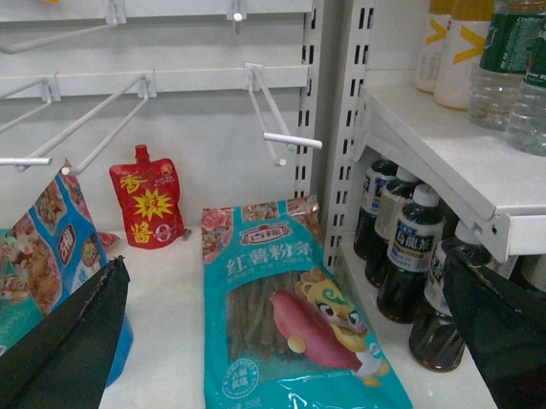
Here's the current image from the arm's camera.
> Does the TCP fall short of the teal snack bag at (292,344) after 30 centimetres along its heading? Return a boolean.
false
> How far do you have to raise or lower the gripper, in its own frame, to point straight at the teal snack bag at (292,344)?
down 28.5 centimetres
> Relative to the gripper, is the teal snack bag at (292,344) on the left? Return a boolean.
false
